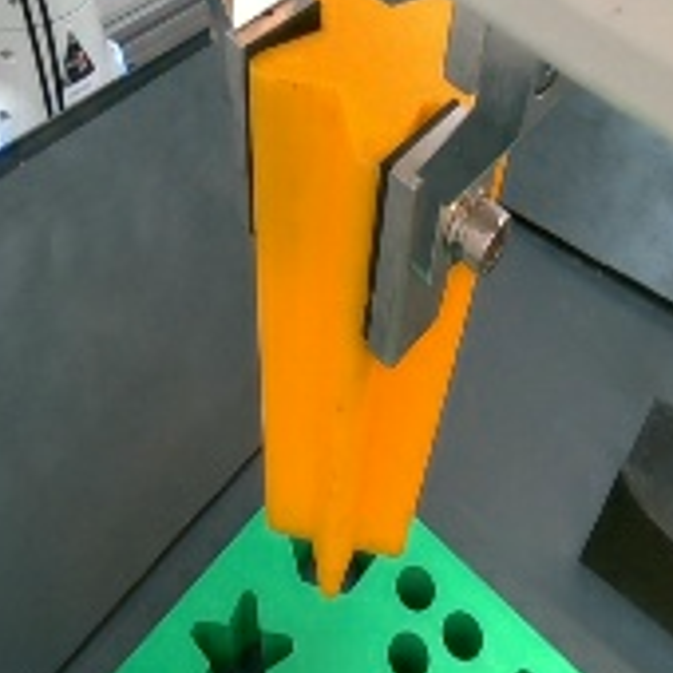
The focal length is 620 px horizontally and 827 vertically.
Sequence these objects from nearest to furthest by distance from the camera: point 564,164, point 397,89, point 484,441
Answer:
point 397,89, point 484,441, point 564,164

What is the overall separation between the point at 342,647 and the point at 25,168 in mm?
287

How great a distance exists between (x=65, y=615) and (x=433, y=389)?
294 mm

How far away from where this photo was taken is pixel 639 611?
404 mm

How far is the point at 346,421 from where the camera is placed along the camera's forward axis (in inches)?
6.80

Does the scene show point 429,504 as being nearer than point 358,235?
No

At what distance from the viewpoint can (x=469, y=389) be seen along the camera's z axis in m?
0.505

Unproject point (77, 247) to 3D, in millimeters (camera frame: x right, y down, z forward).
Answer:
(-167, -43, 391)

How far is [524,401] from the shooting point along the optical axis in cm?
50.0

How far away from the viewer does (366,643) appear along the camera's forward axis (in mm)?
332

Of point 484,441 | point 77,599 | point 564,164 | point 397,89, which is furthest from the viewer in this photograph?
point 564,164

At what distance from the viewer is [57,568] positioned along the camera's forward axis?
1.195ft

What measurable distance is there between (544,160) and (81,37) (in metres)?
0.437

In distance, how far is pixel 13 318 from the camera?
363mm

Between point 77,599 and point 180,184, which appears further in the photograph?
point 180,184

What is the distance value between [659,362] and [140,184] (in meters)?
0.425

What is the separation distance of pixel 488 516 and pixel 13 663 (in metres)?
0.316

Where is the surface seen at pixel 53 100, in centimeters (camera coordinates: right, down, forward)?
(-24.1, -15.1, 52.0)

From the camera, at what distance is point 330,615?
0.340 meters

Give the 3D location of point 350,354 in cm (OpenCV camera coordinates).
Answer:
(0.3, 0.4, 16.0)

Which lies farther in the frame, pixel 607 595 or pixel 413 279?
pixel 607 595

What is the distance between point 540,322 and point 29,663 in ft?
1.443

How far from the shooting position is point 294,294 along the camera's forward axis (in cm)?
15.6
